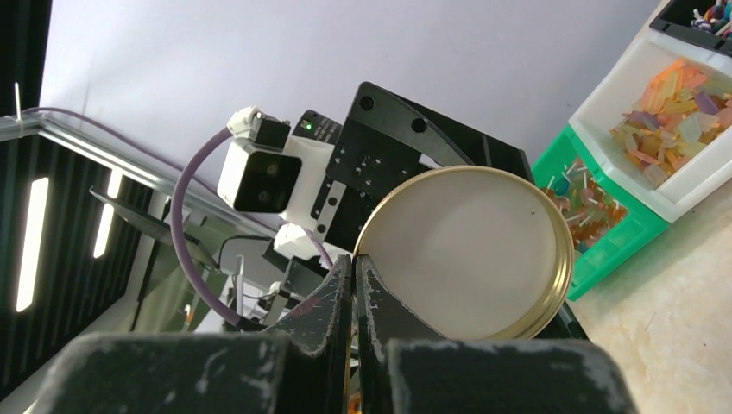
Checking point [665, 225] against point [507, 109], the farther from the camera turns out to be point [507, 109].
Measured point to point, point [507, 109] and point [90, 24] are 79.5 centimeters apart.
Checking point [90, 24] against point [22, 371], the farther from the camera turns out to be point [22, 371].
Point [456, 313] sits 16.0 centimeters from the camera.
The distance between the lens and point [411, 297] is 15.8 centimeters.
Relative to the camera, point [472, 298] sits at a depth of 15.8 centimeters.
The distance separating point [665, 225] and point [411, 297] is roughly 30.4 centimeters.
